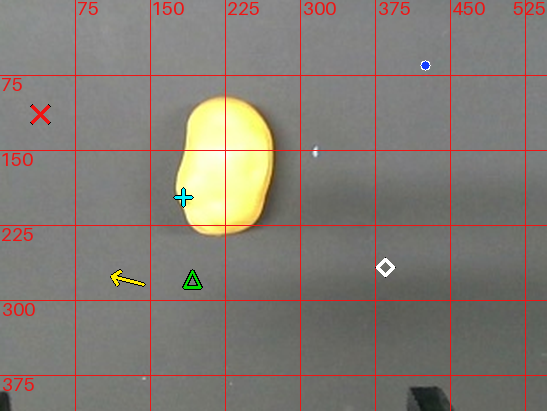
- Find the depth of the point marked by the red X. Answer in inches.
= 18.7
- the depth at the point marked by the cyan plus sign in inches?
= 17.5
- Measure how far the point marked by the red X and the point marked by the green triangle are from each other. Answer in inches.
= 6.4
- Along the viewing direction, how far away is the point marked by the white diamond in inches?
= 19.8
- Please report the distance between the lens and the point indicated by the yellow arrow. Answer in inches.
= 19.8
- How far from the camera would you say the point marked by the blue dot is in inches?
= 18.6
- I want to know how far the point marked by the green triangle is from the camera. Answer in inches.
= 19.8
